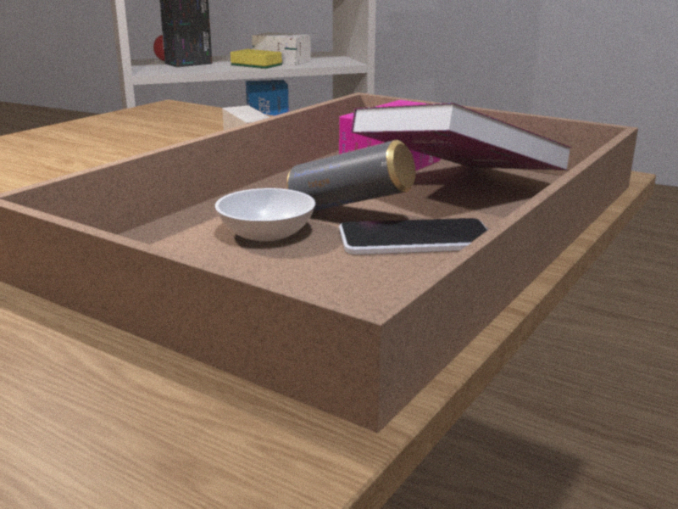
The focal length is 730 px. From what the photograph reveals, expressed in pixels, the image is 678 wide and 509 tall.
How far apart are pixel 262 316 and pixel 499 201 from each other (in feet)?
1.488

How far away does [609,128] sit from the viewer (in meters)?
0.887

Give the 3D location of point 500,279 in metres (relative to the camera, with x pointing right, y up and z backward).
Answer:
(0.127, -0.020, -0.577)

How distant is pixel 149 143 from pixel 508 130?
56.5cm

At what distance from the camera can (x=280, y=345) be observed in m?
0.472

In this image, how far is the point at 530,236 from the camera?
0.617 m

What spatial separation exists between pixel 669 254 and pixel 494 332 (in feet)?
6.710

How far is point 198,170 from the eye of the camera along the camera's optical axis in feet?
2.708

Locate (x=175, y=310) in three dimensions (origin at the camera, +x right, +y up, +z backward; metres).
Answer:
(-0.116, -0.040, -0.522)

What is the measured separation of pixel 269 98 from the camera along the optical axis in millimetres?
1789

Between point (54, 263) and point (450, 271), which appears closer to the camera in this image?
point (450, 271)

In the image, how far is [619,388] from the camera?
165.5cm

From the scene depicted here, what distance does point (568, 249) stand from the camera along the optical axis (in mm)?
721

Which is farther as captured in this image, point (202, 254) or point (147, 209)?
point (147, 209)

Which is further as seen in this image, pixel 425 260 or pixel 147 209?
pixel 147 209

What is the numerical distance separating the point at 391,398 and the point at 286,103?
1434 mm

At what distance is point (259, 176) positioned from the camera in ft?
3.013
